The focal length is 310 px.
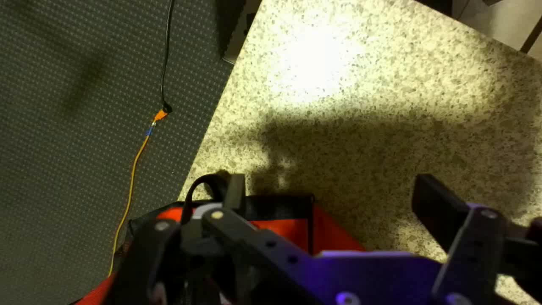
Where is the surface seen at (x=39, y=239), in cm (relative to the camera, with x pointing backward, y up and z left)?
(-162.3, -44.8, 121.8)

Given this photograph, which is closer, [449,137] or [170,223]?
[170,223]

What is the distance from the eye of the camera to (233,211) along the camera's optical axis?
0.123 metres

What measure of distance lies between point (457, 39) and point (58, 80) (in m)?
1.641

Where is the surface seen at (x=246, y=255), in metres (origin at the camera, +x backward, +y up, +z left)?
(-0.090, -0.030, 0.008)

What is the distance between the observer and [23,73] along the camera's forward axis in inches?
57.13

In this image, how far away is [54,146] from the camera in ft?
4.937

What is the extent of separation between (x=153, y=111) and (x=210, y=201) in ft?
3.817

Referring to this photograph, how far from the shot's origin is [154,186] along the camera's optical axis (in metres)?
1.490

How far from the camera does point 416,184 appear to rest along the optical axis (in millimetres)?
161

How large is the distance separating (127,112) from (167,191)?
411 mm

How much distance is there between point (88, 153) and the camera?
1.492 m

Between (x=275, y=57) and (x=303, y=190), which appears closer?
(x=275, y=57)

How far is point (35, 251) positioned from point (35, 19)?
1.161 metres

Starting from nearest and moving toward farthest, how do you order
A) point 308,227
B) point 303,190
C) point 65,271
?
point 308,227 → point 303,190 → point 65,271

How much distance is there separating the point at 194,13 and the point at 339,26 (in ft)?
3.785

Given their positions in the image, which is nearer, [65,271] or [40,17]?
[40,17]

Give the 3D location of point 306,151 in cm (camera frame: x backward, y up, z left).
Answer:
(-36.4, 0.2, -3.9)

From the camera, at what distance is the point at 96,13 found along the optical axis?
1357 millimetres

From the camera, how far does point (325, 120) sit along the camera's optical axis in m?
0.355

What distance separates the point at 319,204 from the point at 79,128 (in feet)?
4.852

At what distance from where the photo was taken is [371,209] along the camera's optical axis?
1.208 feet

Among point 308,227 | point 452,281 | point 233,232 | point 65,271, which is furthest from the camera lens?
point 65,271
